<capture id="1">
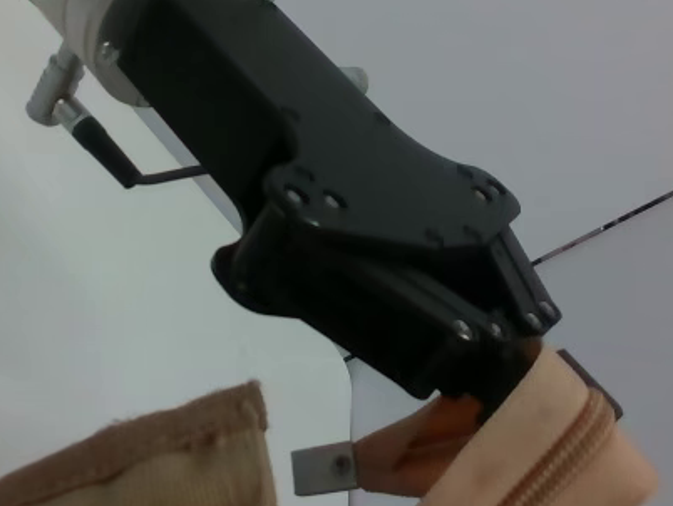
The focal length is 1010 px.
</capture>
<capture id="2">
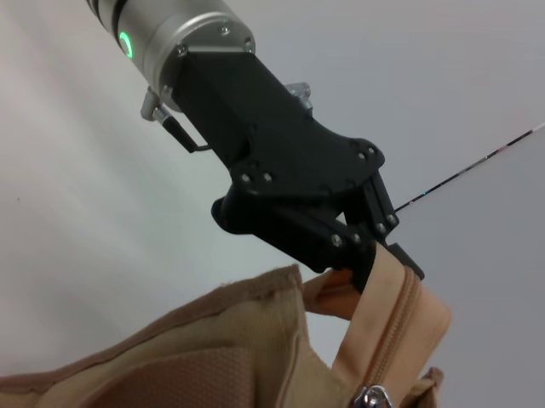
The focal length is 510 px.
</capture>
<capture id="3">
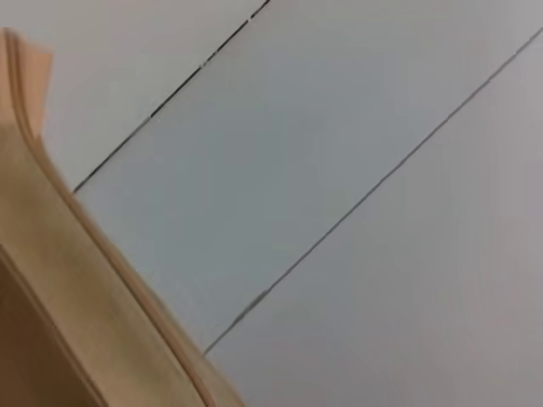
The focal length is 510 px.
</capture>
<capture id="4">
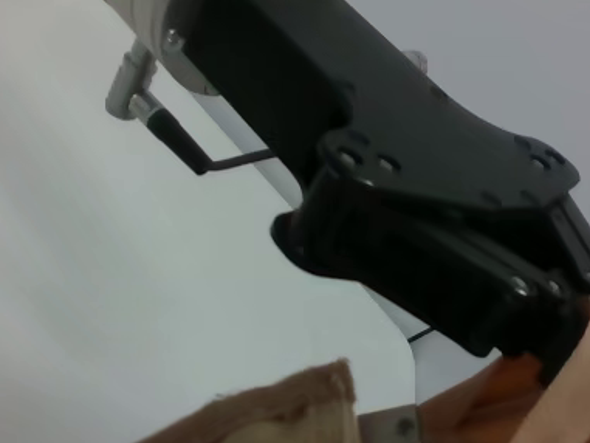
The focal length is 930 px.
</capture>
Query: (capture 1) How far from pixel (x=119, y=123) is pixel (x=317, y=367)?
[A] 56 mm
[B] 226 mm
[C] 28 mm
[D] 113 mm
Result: B
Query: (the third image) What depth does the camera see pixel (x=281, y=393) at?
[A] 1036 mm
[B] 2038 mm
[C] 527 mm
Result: C
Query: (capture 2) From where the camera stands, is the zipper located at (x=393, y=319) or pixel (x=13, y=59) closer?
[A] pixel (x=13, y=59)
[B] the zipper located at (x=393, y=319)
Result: B
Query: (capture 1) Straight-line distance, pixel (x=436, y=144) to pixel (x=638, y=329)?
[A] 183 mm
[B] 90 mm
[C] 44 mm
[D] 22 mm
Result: A
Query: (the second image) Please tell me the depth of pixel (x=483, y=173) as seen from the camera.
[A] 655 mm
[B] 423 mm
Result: A
